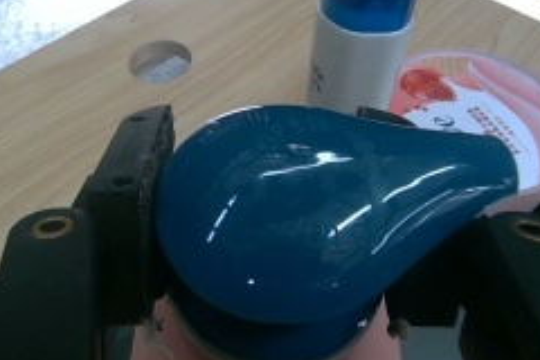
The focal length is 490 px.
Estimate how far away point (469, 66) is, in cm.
26.5
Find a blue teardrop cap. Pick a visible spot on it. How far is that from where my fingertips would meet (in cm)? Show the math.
Where the fingertips would meet: at (260, 163), depth: about 11.4 cm
Blue teardrop cap: at (311, 196), depth: about 7.3 cm
Forward = object depth - fingertip depth = 7.3 - 11.4 = -4.1 cm
Right of the fingertips: about 0.4 cm
Down from the fingertips: about 0.2 cm
Straight-line distance = sqrt(forward^2 + right^2 + down^2) = sqrt((-4.1)^2 + 0.4^2 + 0.2^2) = 4.1 cm
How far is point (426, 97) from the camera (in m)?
0.251
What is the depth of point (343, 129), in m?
0.081
